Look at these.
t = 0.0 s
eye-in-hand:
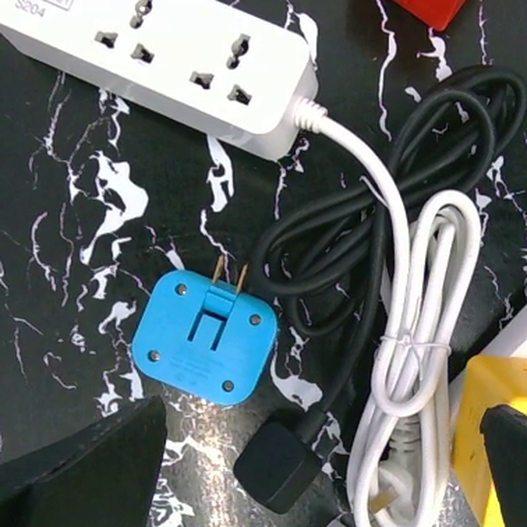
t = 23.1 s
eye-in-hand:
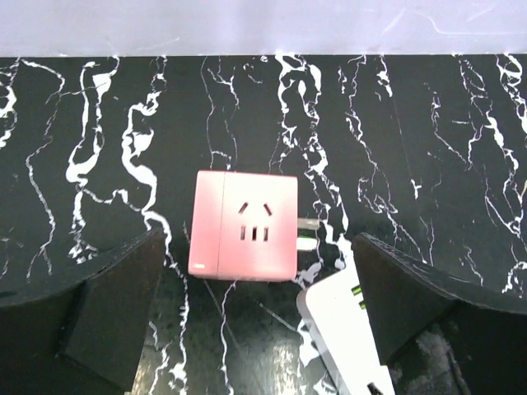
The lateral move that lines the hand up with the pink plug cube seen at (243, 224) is 1cm left.
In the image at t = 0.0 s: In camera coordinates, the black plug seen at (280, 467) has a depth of 25cm.
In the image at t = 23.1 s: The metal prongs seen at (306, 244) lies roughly 6cm from the fingertips.
